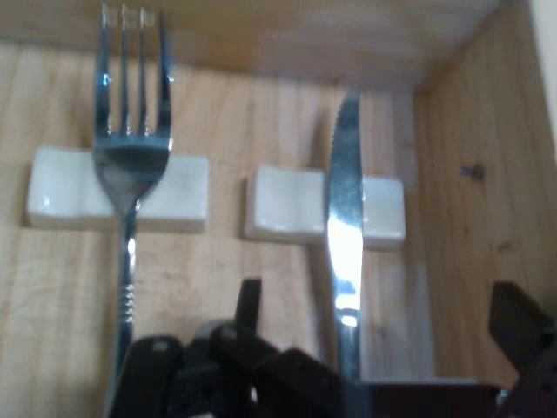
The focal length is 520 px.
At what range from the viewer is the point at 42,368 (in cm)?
21.2

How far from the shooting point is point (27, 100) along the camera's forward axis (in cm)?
25.0

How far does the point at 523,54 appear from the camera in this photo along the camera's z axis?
213 mm

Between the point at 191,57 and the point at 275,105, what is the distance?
0.159ft

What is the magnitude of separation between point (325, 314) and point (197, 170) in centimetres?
8.8

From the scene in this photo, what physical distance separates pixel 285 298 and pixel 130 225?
7.6cm

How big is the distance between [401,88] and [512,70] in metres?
0.078

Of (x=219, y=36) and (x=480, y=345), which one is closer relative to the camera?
(x=480, y=345)

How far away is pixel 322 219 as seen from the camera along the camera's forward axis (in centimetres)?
24.1

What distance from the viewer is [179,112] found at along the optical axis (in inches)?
10.41

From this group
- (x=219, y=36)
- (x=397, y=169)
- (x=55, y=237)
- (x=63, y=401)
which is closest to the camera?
(x=63, y=401)

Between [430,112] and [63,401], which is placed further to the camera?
[430,112]

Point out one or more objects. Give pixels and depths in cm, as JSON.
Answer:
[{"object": "knife", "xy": [345, 226], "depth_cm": 24.0}, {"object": "fork", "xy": [131, 148], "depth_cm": 22.5}]

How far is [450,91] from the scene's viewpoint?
265 mm

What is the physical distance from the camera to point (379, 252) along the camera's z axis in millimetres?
260

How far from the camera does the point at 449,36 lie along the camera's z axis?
24.9 cm

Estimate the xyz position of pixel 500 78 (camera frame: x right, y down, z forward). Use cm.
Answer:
(9.5, -5.5, 22.7)

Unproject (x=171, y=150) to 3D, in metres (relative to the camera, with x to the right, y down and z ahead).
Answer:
(-0.052, -0.028, 0.256)
